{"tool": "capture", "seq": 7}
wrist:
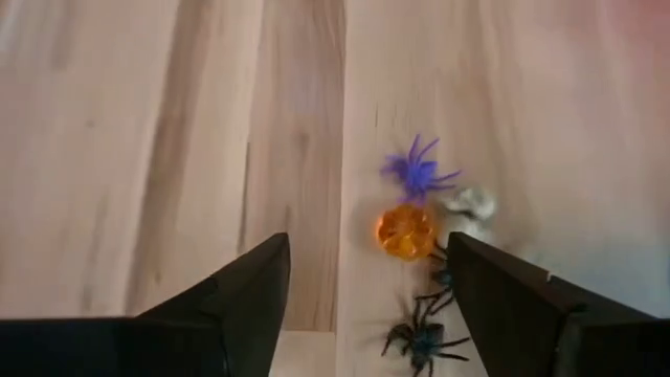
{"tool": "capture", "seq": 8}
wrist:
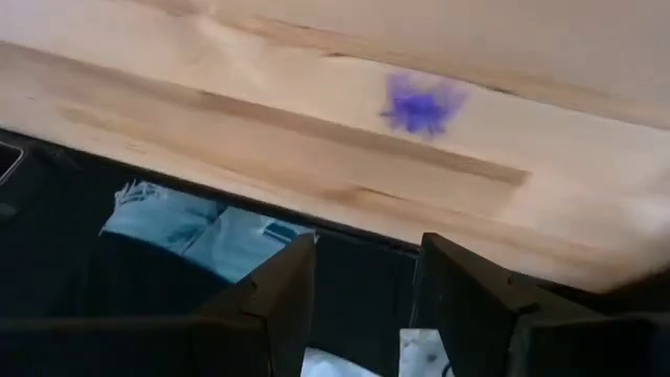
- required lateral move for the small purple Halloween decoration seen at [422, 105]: right
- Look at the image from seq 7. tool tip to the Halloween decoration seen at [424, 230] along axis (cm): 3.3
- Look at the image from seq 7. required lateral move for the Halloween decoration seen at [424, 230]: right
